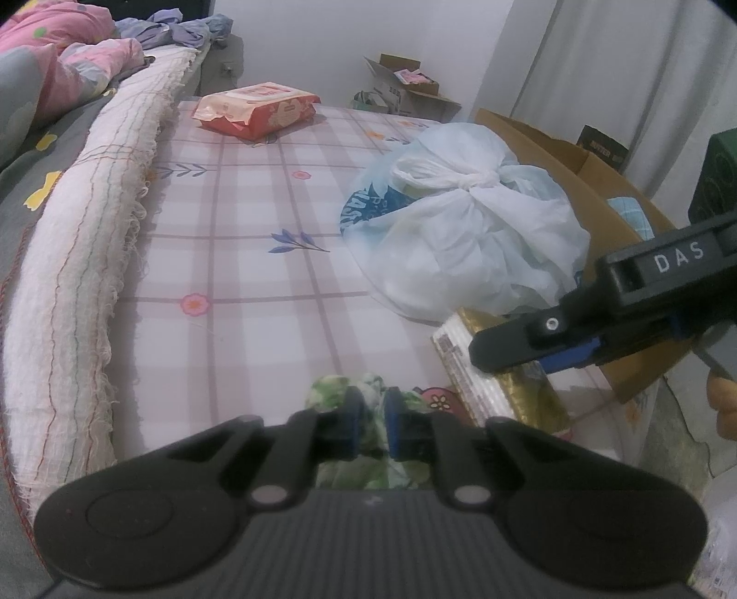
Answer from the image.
The direct distance between the red wet-wipe pack at pixel [258, 108] and the gold tissue pack at pixel [516, 392] works out to 446 mm.
Between pixel [272, 466] and the cardboard box at pixel [576, 157], the more distant from the lens is the cardboard box at pixel [576, 157].
The straight-line distance between pixel [198, 242] and the knotted white plastic bag at pixel [465, 231] is 210 mm.
From the camera's viewpoint, the farther of the gold tissue pack at pixel [516, 392] and the red wet-wipe pack at pixel [258, 108] is the red wet-wipe pack.
In camera coordinates, the checked bed sheet at pixel [240, 258] has a depth of 255 mm.
